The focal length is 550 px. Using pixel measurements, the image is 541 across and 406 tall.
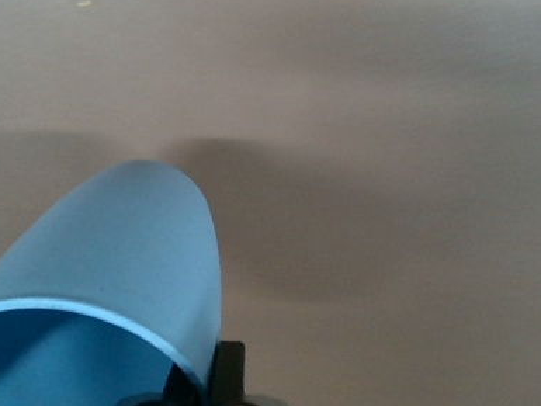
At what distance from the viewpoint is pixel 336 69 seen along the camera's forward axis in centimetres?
27.4

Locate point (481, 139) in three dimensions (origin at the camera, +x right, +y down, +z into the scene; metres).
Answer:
(0.111, -0.034, 0.293)

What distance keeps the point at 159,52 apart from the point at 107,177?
4.08 inches

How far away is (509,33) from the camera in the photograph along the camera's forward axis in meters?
0.274

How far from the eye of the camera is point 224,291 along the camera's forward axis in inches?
12.30

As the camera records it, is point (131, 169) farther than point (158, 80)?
No

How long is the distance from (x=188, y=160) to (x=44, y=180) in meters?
0.077

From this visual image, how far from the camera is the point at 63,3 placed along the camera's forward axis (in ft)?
0.827

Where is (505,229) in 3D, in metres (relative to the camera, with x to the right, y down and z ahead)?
(0.132, 0.015, 0.313)

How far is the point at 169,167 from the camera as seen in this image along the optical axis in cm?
20.4

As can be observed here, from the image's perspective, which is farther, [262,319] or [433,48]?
[262,319]

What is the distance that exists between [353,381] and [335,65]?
0.633 ft

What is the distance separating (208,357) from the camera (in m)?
0.143

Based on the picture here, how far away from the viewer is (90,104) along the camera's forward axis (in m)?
0.270

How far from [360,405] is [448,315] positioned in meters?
0.080

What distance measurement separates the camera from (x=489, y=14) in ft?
0.886
